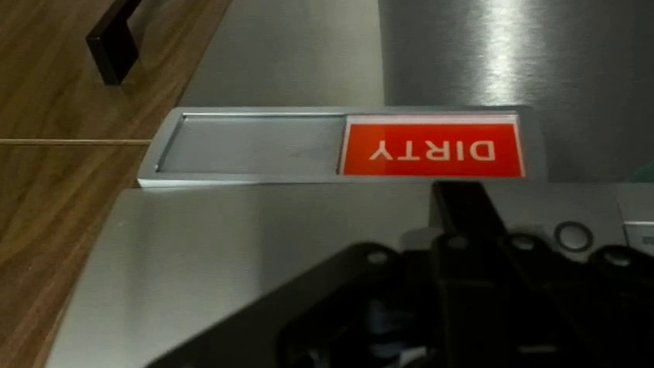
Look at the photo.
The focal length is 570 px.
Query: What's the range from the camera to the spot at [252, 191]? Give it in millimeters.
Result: approximately 242 millimeters
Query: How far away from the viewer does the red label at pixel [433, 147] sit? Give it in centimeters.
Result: approximately 25.5 centimeters
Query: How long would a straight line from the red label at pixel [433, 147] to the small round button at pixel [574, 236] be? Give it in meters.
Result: approximately 0.075 meters
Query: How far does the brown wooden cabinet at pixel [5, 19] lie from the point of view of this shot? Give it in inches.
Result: approximately 17.5 inches
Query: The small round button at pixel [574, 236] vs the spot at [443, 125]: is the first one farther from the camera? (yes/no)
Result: no
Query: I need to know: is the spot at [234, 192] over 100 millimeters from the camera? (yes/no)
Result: yes
